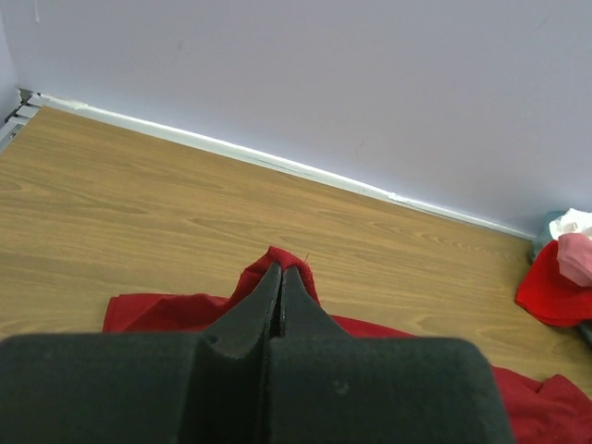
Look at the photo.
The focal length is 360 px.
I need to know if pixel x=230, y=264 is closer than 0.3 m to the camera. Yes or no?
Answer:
No.
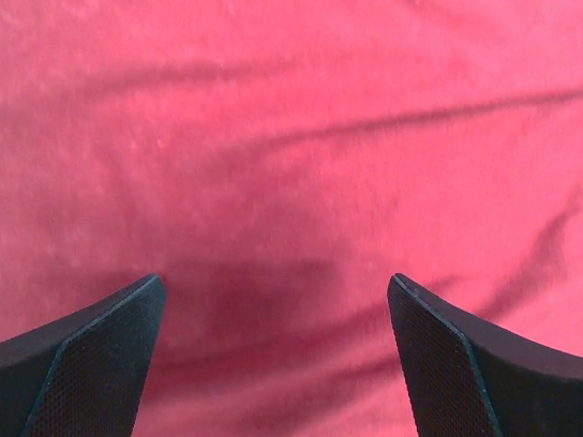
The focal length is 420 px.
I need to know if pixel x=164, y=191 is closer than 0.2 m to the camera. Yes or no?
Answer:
Yes.
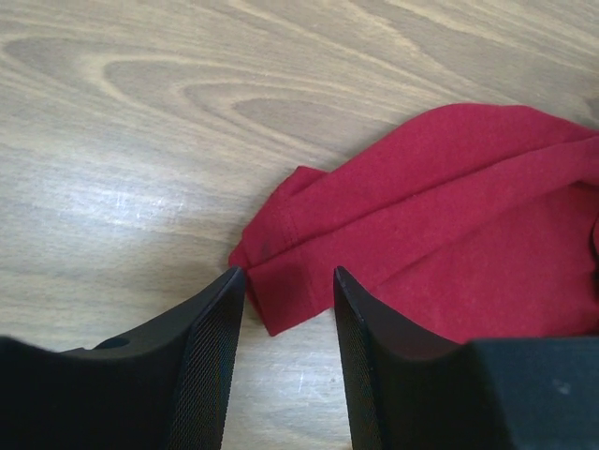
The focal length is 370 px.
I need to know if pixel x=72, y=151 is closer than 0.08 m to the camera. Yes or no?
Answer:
No.
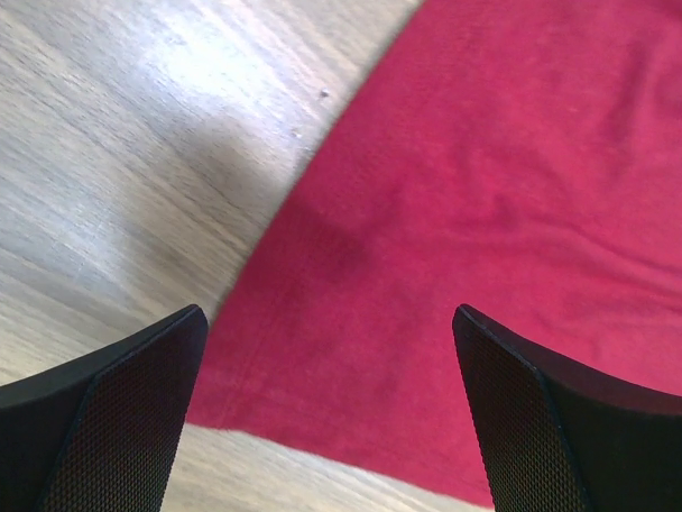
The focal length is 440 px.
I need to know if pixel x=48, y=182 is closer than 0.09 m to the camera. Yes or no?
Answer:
No.
